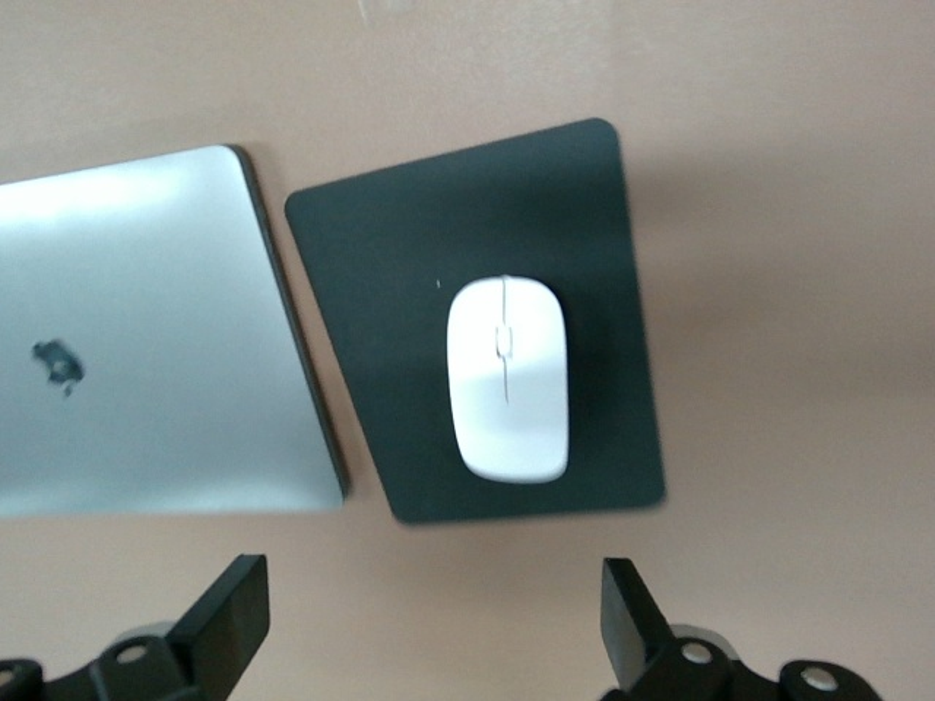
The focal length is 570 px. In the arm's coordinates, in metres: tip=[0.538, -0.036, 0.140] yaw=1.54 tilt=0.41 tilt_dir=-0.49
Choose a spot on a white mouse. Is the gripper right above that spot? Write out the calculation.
White mouse: pixel (507, 357)
Where the gripper would land: (498, 372)
Gap right in the image ≈ 0.005 m
Gap up in the image ≈ 0.009 m
Image right, in the arm's axes = (cos(yaw), sin(yaw)) = (cos(1.54), sin(1.54)) = (0.031, 1.000)
Image up, in the arm's axes = (-sin(yaw), cos(yaw)) = (-1.000, 0.031)
Move = gap right * image right + gap up * image up = 0.005 * (0.031, 1.000) + 0.009 * (-1.000, 0.031) = (-0.009, 0.005) m
Goal = tip + move = (0.538, -0.036) + (-0.009, 0.005) = (0.529, -0.031) m
Distance to move = sqrt((-0.009)^2 + 0.005^2) = 0.010 m
Lined up (within 0.02 m)? 0.010 < 0.02, so yes
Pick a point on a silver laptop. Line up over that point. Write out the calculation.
Silver laptop: pixel (157, 387)
Where the gripper would land: (498, 372)
Gap right in the image ≈ -0.199 m
Gap up in the image ≈ -0.027 m
Image right, in the arm's axes = (cos(yaw), sin(yaw)) = (cos(1.54), sin(1.54)) = (0.031, 1.000)
Image up, in the arm's axes = (-sin(yaw), cos(yaw)) = (-1.000, 0.031)
Move = gap right * image right + gap up * image up = -0.199 * (0.031, 1.000) + (-0.027) * (-1.000, 0.031) = (0.021, -0.200) m
Goal = tip + move = (0.538, -0.036) + (0.021, -0.200) = (0.559, -0.236) m
Distance to move = sqrt(0.021^2 + (-0.200)^2) = 0.201 m
Lined up before moving (within 0.02 m)? 0.201 >= 0.02, so no
